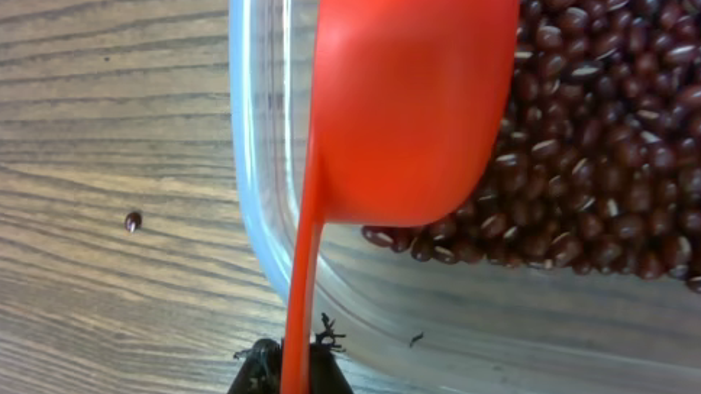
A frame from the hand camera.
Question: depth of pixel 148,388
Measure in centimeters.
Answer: approx. 20.3cm

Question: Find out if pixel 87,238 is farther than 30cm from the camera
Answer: no

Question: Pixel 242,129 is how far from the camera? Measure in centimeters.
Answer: approx. 8.8cm

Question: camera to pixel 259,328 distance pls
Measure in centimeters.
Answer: approx. 18.4cm

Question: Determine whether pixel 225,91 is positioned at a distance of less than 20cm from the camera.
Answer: yes

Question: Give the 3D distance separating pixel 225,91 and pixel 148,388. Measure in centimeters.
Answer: approx. 13.8cm

